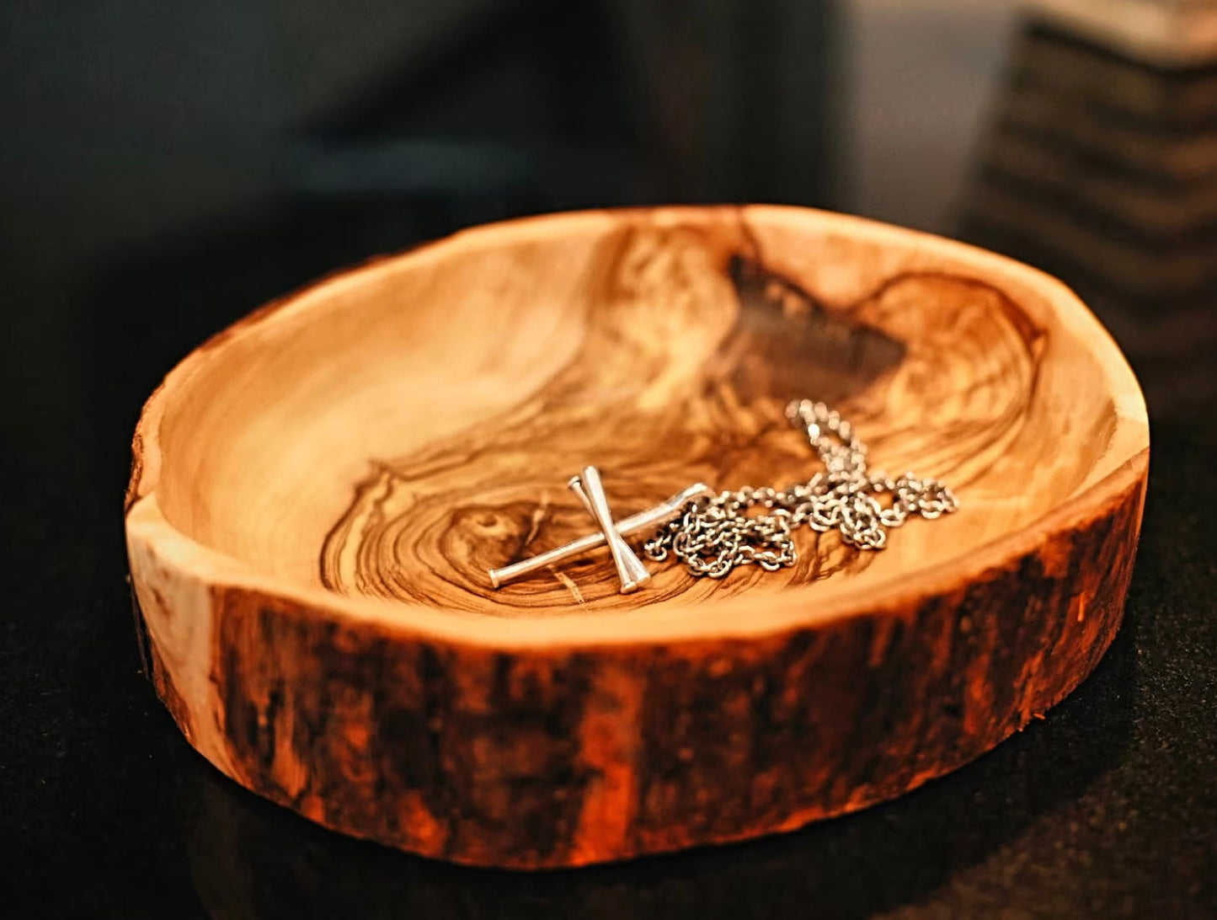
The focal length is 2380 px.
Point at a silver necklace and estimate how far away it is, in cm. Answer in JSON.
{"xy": [756, 512], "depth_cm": 39.5}
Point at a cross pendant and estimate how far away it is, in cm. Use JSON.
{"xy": [606, 532], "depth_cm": 37.3}
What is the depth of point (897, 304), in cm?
42.7
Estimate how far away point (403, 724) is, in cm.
31.6
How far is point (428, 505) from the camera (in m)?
0.395
